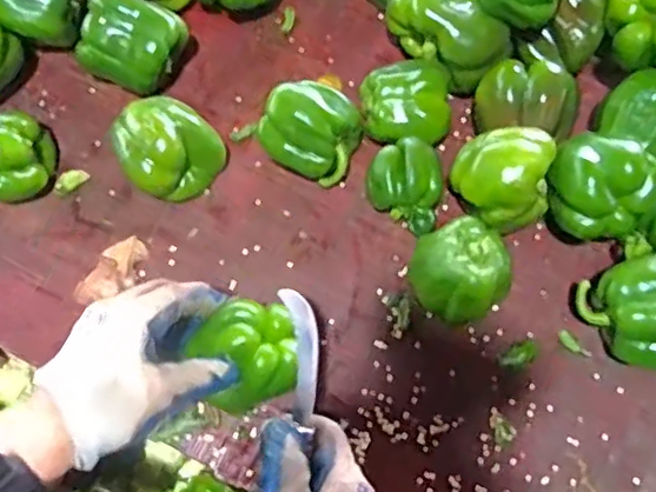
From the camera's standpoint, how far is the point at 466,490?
1.658ft

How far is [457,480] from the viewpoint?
1.664 feet

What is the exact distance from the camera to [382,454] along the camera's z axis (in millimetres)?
514

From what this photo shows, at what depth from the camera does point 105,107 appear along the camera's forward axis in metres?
0.602

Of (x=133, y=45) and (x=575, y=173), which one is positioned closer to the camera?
(x=575, y=173)

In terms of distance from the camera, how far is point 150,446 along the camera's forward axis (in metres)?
0.618

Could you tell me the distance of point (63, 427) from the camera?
15.97 inches

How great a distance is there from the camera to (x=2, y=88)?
606mm

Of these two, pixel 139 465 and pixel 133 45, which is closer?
pixel 133 45

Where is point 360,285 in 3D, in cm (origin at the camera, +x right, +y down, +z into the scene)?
(2.7, 3.2, 55.7)

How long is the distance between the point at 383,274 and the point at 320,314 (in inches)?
2.36

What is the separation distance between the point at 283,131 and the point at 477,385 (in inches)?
9.77

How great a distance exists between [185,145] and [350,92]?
15.7 cm

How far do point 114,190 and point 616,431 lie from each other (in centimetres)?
44.3

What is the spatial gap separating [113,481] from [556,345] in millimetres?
400

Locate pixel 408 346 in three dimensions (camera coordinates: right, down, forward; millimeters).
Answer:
(63, 79, 537)

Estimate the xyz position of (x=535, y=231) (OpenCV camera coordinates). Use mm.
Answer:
(171, -12, 565)

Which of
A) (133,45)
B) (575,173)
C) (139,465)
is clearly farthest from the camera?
(139,465)

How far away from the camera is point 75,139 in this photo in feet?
1.960

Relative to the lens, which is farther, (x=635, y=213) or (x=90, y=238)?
(x=90, y=238)

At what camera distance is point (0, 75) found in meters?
0.577

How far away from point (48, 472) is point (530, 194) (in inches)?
14.45

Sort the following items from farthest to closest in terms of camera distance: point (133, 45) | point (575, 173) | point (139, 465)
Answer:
point (139, 465) > point (133, 45) > point (575, 173)
